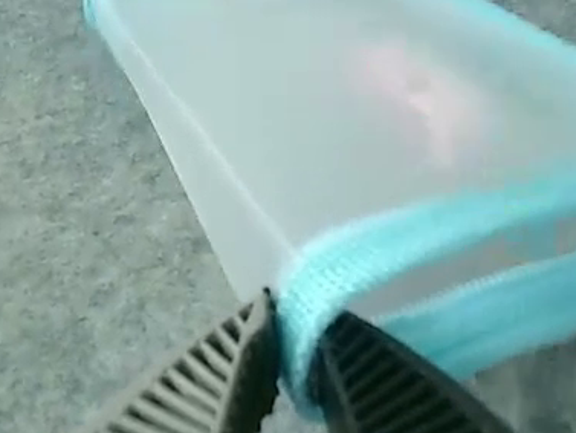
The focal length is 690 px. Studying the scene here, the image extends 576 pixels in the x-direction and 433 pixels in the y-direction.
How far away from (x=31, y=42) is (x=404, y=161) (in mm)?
201

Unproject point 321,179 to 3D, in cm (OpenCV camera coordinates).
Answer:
(0.7, -0.8, 14.8)

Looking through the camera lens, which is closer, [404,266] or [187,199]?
[404,266]

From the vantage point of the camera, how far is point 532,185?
0.371 feet

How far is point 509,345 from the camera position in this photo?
132mm

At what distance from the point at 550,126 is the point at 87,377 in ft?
0.479

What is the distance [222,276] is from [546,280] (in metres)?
0.112

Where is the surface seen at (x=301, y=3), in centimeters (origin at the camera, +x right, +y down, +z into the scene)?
(0.4, -6.6, 21.4)

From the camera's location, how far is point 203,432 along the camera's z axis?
0.299ft

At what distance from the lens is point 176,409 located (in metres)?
0.095

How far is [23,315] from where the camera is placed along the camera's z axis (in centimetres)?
22.3

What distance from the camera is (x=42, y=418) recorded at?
0.205 metres

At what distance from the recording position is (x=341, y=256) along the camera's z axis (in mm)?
108

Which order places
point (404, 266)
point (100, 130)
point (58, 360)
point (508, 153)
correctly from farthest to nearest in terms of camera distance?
1. point (100, 130)
2. point (58, 360)
3. point (508, 153)
4. point (404, 266)

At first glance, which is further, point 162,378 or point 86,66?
point 86,66

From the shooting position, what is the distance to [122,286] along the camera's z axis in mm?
221

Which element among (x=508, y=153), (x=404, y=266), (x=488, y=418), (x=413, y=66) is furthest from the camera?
(x=413, y=66)

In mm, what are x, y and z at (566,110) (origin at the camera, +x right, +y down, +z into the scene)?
(66, -25, 159)

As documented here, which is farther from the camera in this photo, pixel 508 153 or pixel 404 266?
pixel 508 153

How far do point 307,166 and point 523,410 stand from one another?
0.086 metres

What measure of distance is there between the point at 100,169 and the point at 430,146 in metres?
0.135

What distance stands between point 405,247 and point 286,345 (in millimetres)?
25

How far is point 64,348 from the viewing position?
21.5 centimetres
